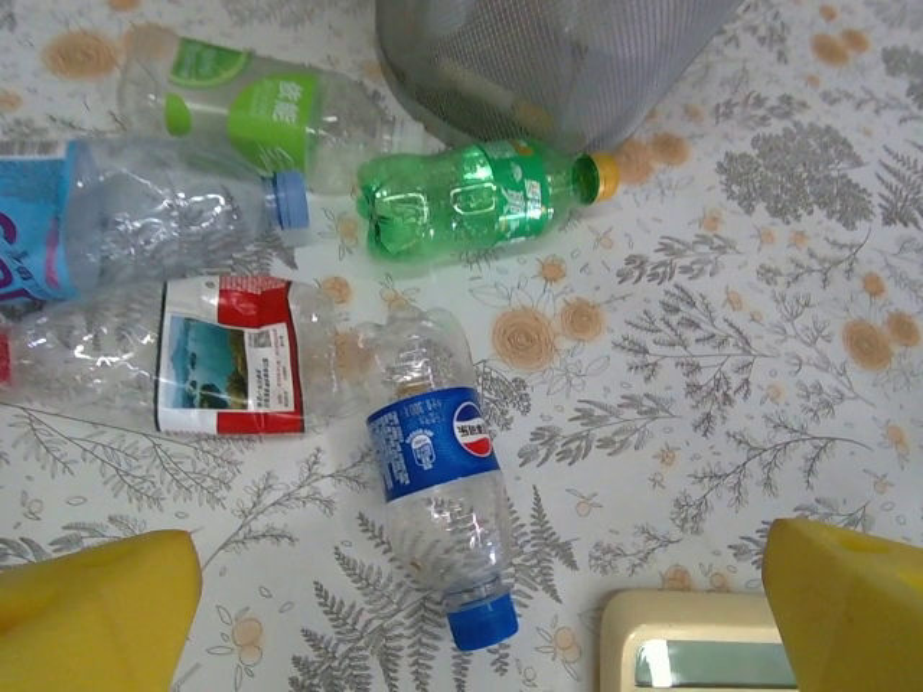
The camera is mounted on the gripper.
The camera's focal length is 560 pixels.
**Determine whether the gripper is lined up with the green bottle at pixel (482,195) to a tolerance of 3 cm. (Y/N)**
Y

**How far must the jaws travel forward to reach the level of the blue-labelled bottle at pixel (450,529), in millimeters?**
115 mm more.

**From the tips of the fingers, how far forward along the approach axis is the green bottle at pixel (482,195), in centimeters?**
24.4 cm ahead.

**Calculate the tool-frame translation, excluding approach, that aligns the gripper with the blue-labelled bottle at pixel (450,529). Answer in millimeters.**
Move 9 mm to the left and 106 mm down.

